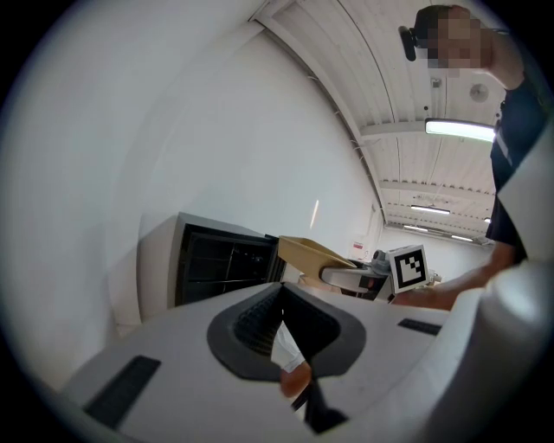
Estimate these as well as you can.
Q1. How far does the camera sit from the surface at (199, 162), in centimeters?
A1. It's 59.1 cm away.

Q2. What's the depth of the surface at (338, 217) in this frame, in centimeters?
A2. It's 171.8 cm away.

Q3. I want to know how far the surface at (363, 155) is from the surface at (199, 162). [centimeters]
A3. Roughly 244.4 cm.

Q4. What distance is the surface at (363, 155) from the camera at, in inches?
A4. I'd say 74.7 in.

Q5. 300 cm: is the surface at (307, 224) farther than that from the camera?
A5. no

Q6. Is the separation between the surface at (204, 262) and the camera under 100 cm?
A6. yes

